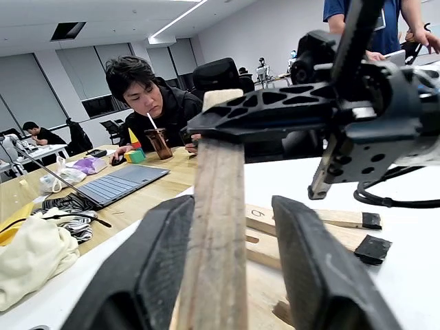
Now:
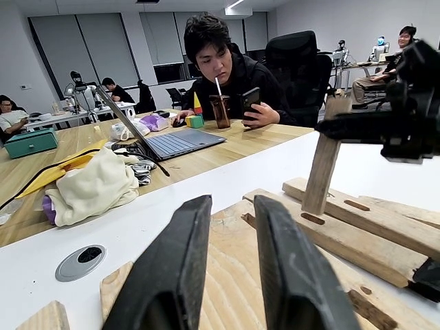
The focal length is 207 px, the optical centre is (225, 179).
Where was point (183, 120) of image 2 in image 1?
[123, 157]
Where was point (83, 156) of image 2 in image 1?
[7, 230]
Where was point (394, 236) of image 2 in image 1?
hidden
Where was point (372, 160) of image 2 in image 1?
[294, 169]
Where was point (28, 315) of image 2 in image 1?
out of view
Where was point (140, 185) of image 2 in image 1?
[80, 242]
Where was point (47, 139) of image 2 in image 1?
out of view
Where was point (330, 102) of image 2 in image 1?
moved
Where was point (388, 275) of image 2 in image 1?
hidden
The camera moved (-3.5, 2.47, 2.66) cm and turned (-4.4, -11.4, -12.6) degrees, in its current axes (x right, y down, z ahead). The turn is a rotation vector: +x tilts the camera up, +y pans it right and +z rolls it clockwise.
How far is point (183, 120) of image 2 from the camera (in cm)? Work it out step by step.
Match in image 1: (123, 157)
Lens distortion: small
Corrected for the turn = (123, 157) rotated by (4.4, 11.4, 12.6) degrees = (177, 127)
Shift in y = 127 - 120 = 7 px, too small to triangulate
Estimated depth ≈ 103.2 cm
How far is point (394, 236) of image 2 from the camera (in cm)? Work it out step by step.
Match in image 1: hidden, so can't triangulate
Estimated depth ≈ 22.1 cm
